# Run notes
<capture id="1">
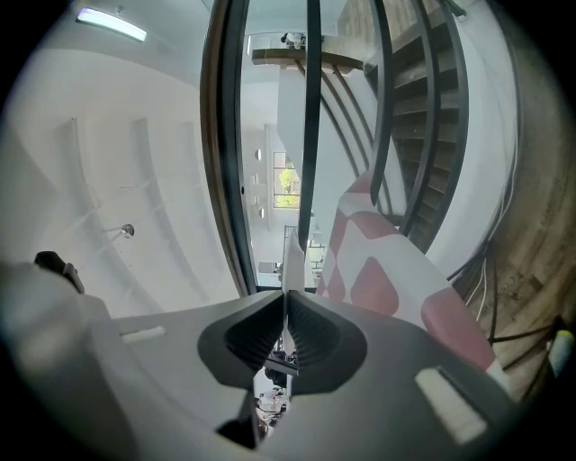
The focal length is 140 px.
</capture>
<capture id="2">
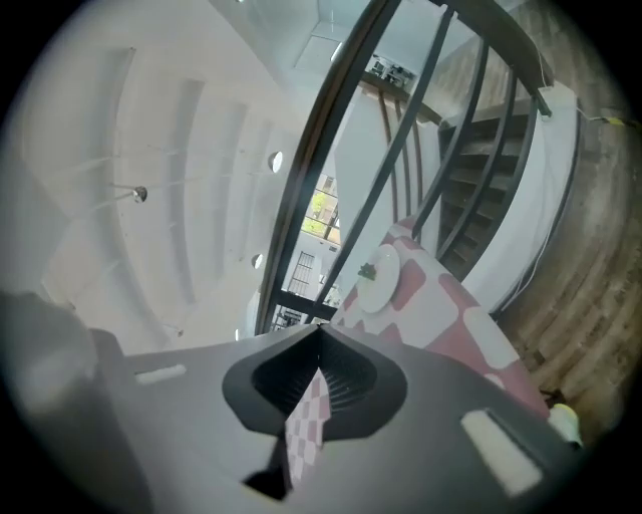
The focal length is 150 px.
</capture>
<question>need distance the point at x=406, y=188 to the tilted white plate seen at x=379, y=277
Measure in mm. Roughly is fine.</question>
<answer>1892</answer>
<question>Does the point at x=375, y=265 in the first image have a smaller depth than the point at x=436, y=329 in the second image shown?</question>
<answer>yes</answer>
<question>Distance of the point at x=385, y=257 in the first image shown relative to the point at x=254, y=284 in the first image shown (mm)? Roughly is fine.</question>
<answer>507</answer>
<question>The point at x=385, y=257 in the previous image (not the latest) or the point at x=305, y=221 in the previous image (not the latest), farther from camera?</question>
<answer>point at x=305, y=221 in the previous image (not the latest)</answer>
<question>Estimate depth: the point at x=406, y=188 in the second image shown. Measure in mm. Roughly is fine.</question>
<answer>1719</answer>
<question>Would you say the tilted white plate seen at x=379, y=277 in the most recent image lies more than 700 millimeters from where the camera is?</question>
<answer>no</answer>
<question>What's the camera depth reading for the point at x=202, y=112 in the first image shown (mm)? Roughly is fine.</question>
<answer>222</answer>
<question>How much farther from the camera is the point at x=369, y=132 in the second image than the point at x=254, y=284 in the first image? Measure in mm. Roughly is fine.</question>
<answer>962</answer>
